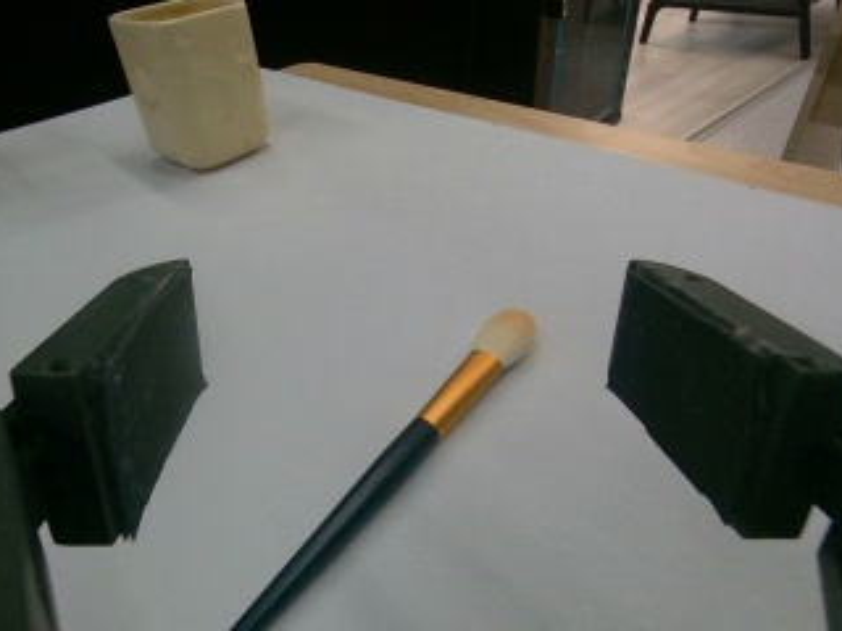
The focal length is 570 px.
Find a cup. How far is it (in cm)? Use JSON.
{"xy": [185, 38], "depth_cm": 39.1}
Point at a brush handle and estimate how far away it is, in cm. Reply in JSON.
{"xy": [385, 474], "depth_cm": 19.8}
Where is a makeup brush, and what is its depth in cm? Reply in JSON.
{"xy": [506, 337], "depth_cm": 24.2}
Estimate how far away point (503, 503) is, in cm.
19.2
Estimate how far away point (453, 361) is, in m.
0.25
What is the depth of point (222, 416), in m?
0.24
